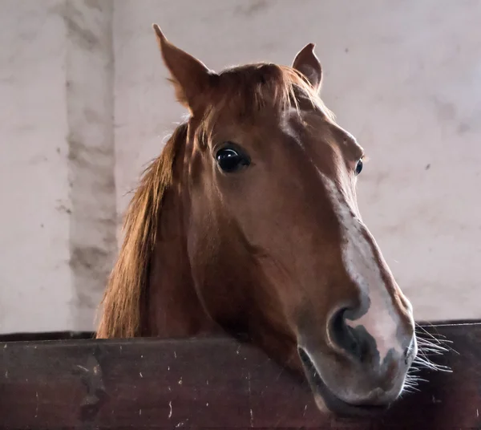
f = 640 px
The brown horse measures 48.3 cm across.
